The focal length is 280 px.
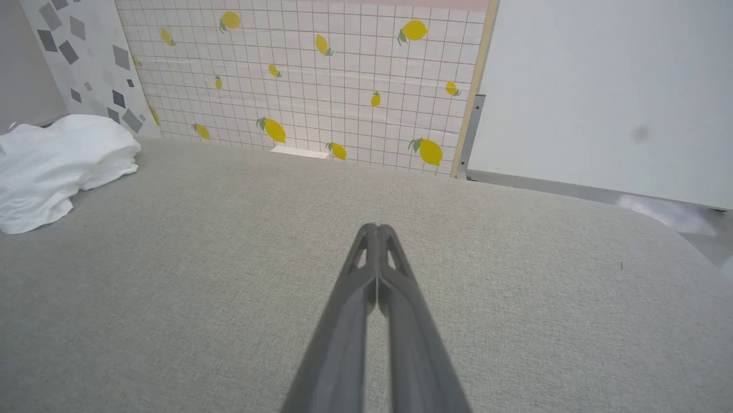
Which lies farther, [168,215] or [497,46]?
[497,46]

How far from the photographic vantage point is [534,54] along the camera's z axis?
0.877m

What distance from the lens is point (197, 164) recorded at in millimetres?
480

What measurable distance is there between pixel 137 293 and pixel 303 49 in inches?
34.01

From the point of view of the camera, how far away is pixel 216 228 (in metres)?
0.341

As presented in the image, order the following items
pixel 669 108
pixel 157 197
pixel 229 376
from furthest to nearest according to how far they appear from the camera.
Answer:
pixel 669 108
pixel 157 197
pixel 229 376

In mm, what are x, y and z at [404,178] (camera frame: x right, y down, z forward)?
(61, -44, 474)

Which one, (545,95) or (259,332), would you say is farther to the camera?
(545,95)

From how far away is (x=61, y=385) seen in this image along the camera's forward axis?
20.7 centimetres

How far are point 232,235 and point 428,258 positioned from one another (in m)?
0.227

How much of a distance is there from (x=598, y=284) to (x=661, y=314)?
0.058m

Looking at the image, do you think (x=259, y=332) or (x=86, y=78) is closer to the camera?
(x=259, y=332)

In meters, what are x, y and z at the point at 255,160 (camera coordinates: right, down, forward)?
(-0.202, -0.080, 0.510)

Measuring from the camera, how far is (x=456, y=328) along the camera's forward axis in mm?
250

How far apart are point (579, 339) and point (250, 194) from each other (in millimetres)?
409

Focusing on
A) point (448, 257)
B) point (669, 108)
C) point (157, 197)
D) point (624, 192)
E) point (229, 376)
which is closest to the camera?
point (229, 376)

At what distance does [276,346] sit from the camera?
23.3 cm

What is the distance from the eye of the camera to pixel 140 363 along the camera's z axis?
221mm

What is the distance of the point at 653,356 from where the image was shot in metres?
0.234

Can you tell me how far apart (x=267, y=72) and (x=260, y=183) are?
2.320 feet

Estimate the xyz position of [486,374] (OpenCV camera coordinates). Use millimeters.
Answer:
(94, 134, 221)

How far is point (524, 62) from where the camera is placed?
89.4 centimetres

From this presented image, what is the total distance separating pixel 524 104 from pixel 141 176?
1.077m
